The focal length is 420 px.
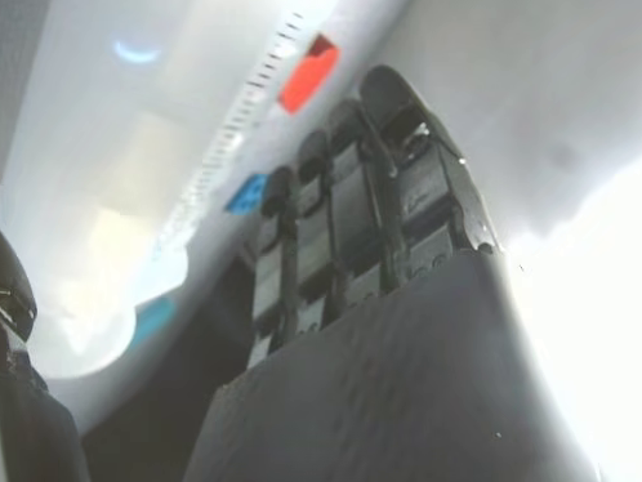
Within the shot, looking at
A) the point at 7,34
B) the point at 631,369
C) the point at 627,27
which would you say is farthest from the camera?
the point at 631,369

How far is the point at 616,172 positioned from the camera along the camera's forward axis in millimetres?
414

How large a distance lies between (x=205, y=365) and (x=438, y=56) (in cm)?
53.6

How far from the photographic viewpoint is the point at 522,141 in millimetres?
419

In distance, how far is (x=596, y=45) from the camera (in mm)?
379

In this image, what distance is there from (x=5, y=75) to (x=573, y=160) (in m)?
0.451

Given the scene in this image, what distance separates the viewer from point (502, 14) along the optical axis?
38.4 centimetres

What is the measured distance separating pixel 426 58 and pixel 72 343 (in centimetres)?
38.1

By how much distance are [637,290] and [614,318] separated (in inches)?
1.64

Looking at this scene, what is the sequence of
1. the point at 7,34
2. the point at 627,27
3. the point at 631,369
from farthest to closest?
1. the point at 631,369
2. the point at 627,27
3. the point at 7,34

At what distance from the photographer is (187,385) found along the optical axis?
0.677 meters

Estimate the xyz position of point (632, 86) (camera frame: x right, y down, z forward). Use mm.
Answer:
(282, -140, 384)

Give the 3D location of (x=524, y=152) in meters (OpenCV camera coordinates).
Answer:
(0.201, -0.088, 0.422)

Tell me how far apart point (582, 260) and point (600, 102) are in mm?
163

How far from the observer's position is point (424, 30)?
0.399 meters

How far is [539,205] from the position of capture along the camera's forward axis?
43.9cm

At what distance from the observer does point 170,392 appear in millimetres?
691

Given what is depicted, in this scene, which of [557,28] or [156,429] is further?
[156,429]

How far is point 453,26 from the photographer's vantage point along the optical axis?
1.291 ft

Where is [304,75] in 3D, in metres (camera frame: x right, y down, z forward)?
(-0.010, -0.105, 0.267)

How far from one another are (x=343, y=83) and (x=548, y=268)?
0.977 ft

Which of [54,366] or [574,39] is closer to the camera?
[54,366]

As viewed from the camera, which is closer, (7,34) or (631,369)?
(7,34)
